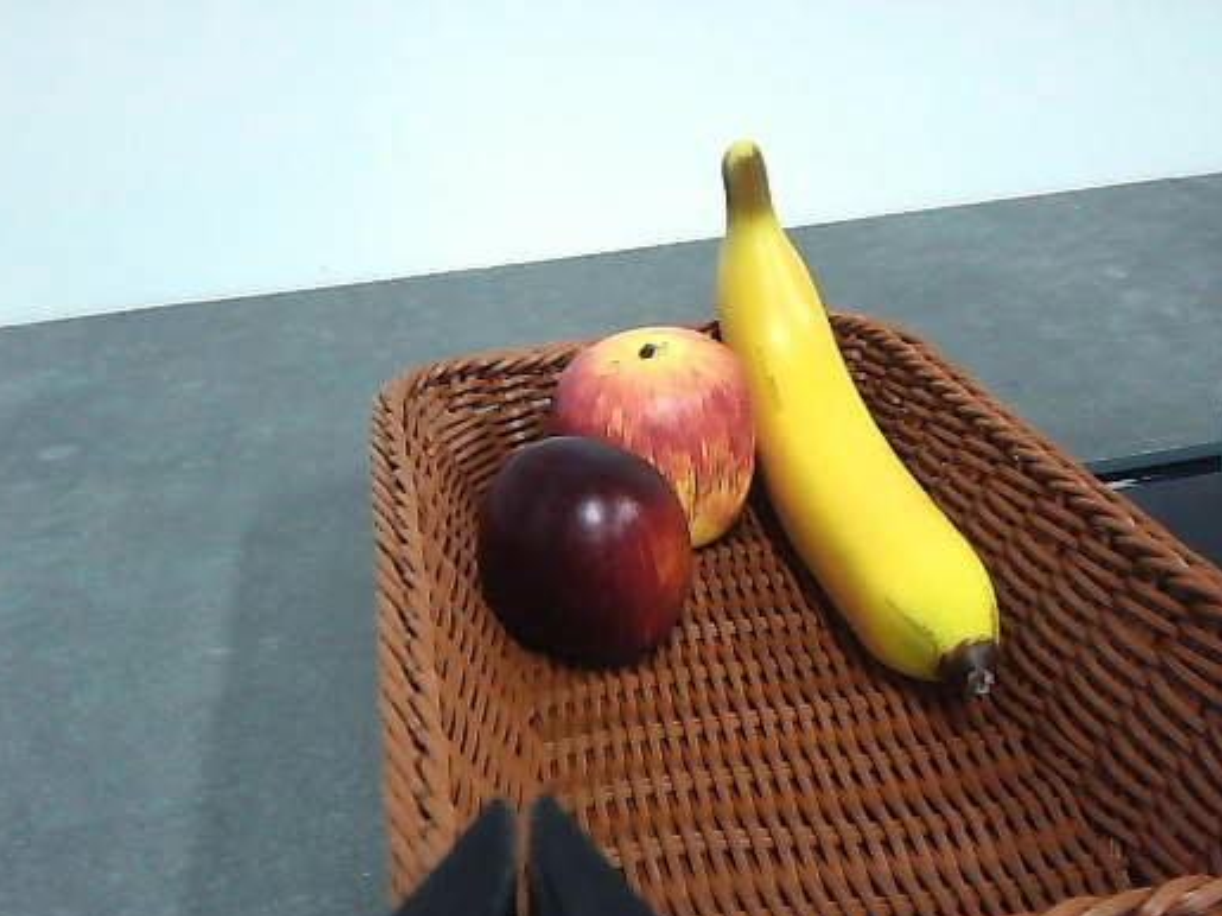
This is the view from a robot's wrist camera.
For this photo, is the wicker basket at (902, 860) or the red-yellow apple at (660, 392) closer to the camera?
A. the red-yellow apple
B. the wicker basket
B.
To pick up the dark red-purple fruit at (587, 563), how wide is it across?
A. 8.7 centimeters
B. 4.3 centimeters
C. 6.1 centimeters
C.
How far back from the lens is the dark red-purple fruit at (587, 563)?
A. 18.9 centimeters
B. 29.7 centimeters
B.
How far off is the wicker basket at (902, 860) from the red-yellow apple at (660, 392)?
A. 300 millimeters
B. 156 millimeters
B.
